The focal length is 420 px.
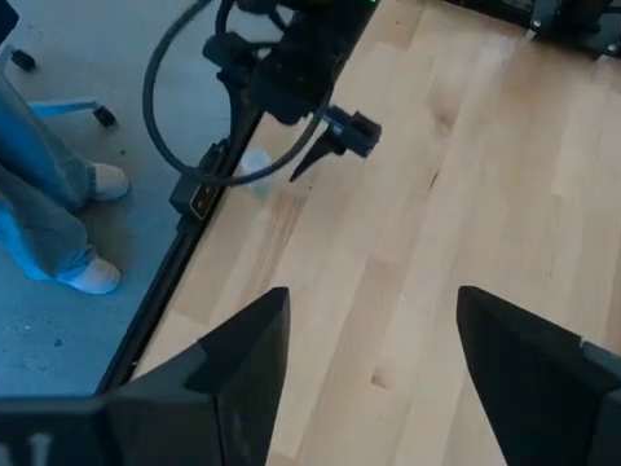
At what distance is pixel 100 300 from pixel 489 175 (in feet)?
3.99

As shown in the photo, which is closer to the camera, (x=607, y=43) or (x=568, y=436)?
(x=568, y=436)

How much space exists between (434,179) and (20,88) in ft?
5.38

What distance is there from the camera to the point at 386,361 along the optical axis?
18.00 inches

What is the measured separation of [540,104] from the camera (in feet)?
1.83

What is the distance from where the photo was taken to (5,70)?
5.164 feet

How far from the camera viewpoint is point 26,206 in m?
1.07

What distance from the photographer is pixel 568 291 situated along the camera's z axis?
18.77 inches

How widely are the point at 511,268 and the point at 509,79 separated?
0.27 meters

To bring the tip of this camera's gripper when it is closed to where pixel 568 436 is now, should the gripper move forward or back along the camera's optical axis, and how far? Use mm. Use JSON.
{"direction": "back", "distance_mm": 47}

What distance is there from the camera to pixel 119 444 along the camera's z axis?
0.04m

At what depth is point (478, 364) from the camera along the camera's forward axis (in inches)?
3.67

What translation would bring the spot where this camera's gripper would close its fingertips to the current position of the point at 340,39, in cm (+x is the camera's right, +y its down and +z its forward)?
(1.0, -18.3, 24.5)

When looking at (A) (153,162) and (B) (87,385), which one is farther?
(A) (153,162)

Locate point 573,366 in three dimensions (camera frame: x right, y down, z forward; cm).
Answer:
(4.1, 2.1, 6.2)

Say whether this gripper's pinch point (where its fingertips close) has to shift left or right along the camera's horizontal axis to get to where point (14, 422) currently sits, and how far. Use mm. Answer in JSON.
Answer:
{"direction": "left", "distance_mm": 40}

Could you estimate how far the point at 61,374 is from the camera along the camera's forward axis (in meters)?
1.26

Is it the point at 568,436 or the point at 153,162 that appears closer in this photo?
the point at 568,436

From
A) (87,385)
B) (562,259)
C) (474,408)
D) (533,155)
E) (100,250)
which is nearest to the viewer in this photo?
(474,408)

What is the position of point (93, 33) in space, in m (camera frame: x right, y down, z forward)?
(-0.828, -0.766, 1.625)

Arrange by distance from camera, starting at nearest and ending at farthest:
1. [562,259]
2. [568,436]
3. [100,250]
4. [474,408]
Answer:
[568,436], [474,408], [562,259], [100,250]

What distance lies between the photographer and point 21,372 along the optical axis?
1.26 metres

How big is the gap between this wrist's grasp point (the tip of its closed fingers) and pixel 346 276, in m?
0.38

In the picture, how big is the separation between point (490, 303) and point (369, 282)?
15.77 inches

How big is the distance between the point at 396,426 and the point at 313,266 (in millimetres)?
194

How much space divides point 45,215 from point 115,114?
1.796 feet

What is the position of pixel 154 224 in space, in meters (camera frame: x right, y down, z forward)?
(-0.506, -0.028, 1.390)
